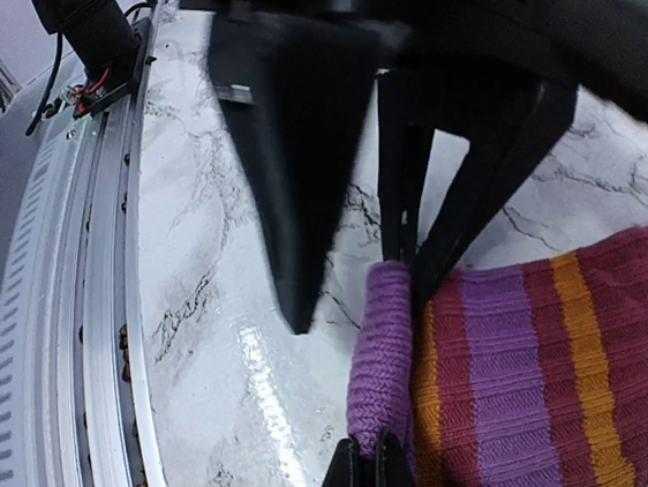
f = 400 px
**Does the TCP fall short of the sock at pixel (570, 376) after 0.03 m along its heading? True or false?**
false

**The sock at pixel (570, 376): lateral and vertical shift needed to align the TCP? A rough figure will do. Use a full sentence.**
Centering the claw on the sock at pixel (570, 376) means moving it 0.06 m to the right and 0.01 m up.

